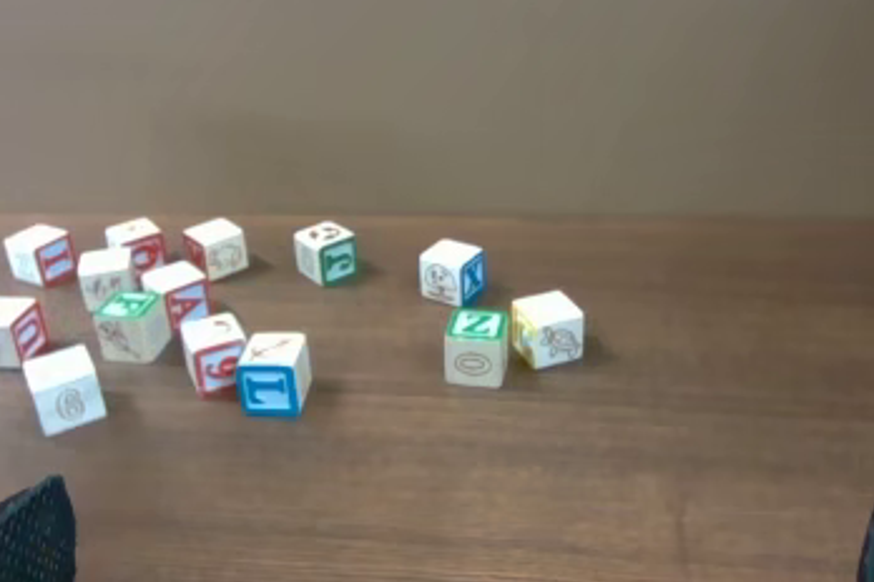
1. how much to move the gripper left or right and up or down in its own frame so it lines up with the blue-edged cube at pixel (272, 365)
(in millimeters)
The sideways and vertical offset from the gripper's axis to the blue-edged cube at pixel (272, 365) is 101 mm left and 159 mm down.
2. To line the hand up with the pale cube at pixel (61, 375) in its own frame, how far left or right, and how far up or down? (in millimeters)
The sideways and vertical offset from the gripper's axis to the pale cube at pixel (61, 375) is 203 mm left and 159 mm down.
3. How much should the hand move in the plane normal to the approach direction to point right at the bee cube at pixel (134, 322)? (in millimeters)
To line the gripper up with the bee cube at pixel (134, 322) in its own frame, it should move 189 mm left and 162 mm down.
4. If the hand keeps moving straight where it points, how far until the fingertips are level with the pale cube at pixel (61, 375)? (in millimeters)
The forward offset of the pale cube at pixel (61, 375) from the gripper's fingertips along the gripper's axis is 262 mm.
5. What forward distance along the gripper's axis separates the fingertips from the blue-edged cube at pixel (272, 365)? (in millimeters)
Ignoring sideways offset, the blue-edged cube at pixel (272, 365) is ahead of the fingertips along the tool axis by 272 mm.
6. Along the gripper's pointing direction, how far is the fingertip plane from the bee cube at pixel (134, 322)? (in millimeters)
In the pointing direction, the distance still to close between the jaws and the bee cube at pixel (134, 322) is 319 mm.
